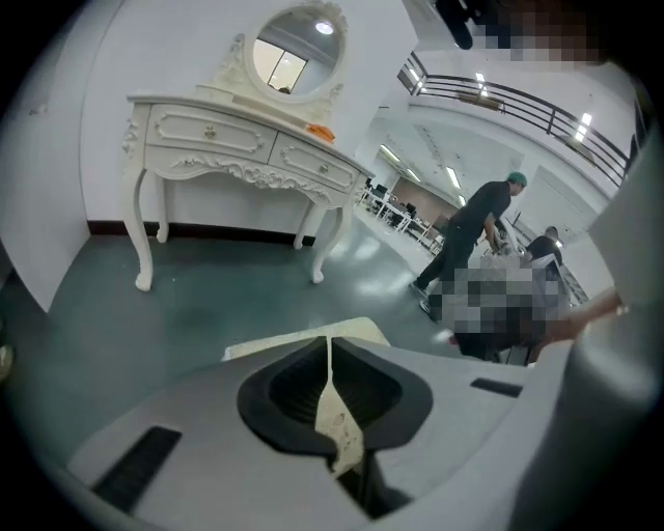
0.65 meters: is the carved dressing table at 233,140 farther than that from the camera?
no
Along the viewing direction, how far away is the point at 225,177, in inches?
~29.2 inches
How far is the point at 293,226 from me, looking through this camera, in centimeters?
~120.8 centimeters
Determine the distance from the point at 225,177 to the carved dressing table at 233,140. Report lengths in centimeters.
~51.2 centimeters
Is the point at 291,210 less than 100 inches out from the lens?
yes
